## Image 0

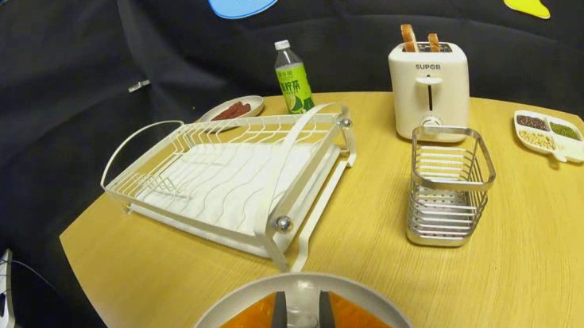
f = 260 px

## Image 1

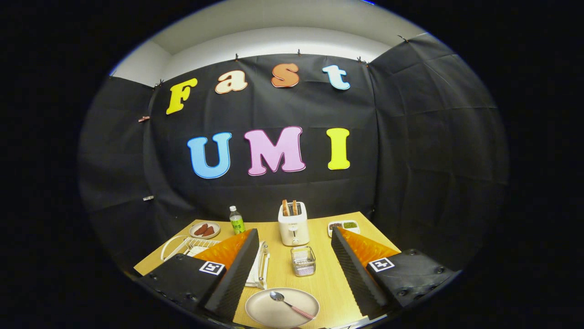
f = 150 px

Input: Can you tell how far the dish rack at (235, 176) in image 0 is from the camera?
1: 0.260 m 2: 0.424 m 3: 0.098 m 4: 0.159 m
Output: 2
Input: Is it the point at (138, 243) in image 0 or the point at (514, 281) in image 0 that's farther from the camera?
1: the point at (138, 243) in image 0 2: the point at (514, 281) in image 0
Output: 1
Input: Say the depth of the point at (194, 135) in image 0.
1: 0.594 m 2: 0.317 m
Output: 1
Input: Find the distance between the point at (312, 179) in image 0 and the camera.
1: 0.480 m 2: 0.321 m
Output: 2
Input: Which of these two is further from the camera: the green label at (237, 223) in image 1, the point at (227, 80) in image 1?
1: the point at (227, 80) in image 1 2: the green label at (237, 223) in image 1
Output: 1
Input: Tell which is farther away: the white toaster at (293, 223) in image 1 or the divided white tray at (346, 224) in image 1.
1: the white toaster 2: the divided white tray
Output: 2
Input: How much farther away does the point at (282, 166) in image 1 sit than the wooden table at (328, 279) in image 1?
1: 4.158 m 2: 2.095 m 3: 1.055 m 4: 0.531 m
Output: 4
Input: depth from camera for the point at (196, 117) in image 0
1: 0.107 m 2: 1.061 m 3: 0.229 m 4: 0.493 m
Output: 2
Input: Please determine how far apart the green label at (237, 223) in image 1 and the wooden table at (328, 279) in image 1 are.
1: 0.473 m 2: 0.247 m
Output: 1
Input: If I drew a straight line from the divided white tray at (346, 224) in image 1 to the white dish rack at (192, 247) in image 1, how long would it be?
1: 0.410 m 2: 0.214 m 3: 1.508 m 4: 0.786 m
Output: 4
